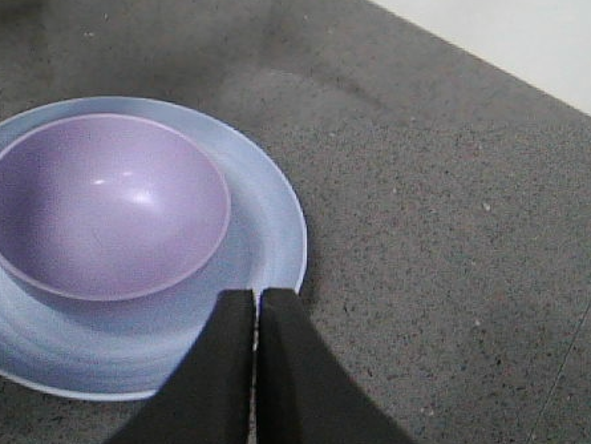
**Question:** Estimate how far from the lens the spot at column 28, row 29 is. (Unit: mm) No need to be exact.
**Answer:** 514 millimetres.

**Question:** For this image, determine the depth of the spot at column 290, row 277. (Unit: mm) No need to be exact.
**Answer:** 382 millimetres.

**Question:** Tell me how far into the scene the spot at column 387, row 396 sits, measured from the camera. (Unit: mm) No need to be exact.
**Answer:** 373 millimetres.

